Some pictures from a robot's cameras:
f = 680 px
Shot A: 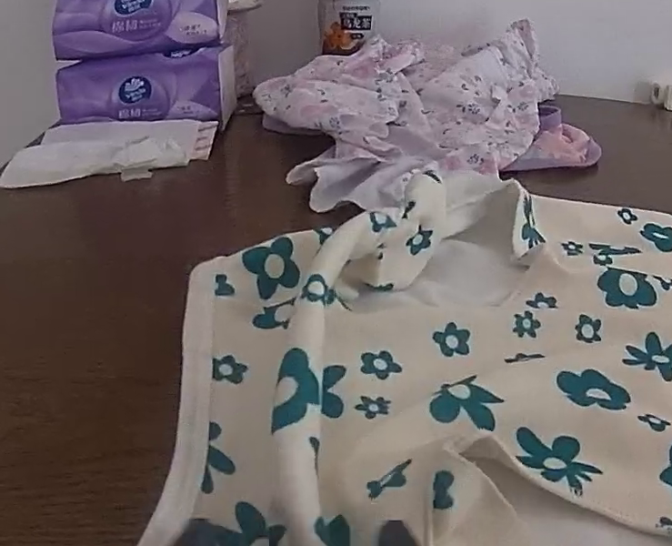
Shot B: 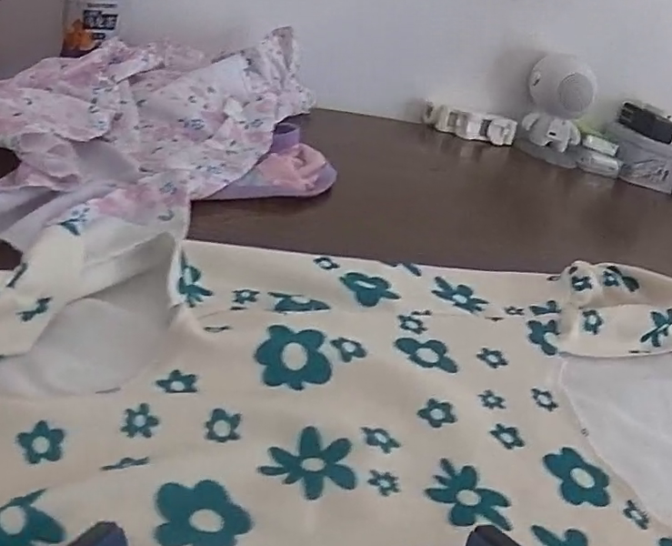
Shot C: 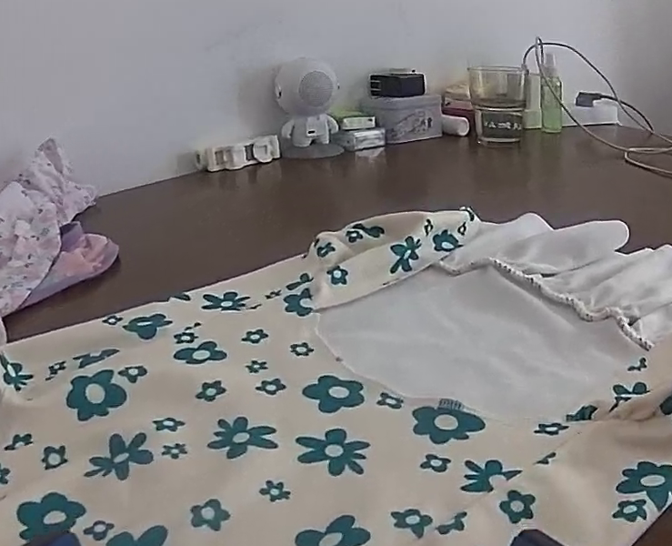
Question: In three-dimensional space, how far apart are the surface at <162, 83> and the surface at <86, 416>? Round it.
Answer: About 24 in.

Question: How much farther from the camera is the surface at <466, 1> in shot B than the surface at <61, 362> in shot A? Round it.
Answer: 19 in.

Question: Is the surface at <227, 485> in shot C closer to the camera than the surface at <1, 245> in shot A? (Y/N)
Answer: Y.

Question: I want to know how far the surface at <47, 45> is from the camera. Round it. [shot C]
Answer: About 28 in.

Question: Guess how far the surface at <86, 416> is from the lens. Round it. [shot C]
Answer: About 12 in.

